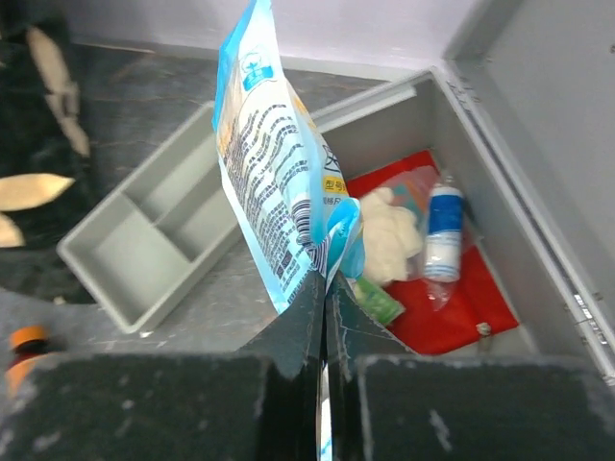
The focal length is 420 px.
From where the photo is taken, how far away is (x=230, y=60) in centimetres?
16.4

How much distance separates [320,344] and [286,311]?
1.8 centimetres

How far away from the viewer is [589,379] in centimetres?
3.1

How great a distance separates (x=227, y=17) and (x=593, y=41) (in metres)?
0.42

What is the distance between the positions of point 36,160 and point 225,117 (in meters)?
0.37

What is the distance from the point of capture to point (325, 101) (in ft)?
1.60

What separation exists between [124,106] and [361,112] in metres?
0.38

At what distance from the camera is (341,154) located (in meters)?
0.38

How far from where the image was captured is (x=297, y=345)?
0.266 ft

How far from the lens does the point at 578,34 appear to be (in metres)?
0.25

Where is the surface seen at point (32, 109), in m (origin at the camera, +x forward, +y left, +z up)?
(0.427, 0.273, 0.120)

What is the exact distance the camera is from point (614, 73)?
0.773 feet

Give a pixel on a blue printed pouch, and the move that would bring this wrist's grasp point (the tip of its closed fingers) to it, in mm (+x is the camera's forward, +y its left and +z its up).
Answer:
(282, 163), offset (-2, 16, 41)

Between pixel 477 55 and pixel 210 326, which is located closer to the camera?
pixel 477 55

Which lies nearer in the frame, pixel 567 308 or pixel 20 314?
pixel 567 308

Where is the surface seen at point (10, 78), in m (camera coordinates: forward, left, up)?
(0.409, 0.282, 0.145)

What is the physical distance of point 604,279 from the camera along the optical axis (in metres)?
0.24

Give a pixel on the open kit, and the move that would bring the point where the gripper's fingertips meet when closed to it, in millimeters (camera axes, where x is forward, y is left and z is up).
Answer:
(396,125), offset (215, -72, 110)

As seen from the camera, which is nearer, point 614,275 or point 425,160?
point 614,275
